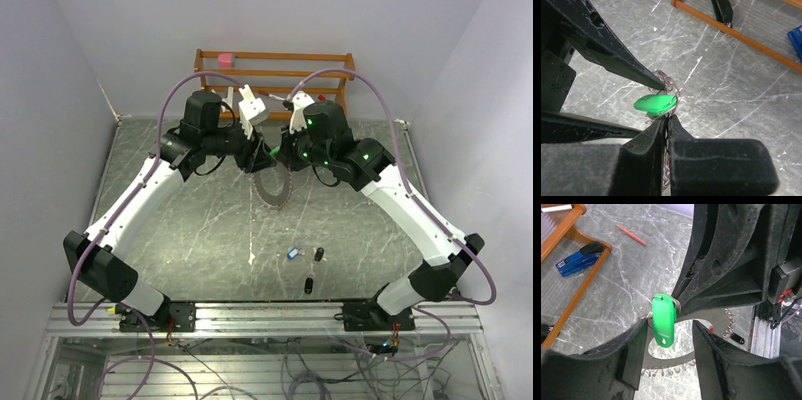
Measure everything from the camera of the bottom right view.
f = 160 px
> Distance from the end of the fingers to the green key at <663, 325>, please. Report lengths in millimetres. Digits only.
15
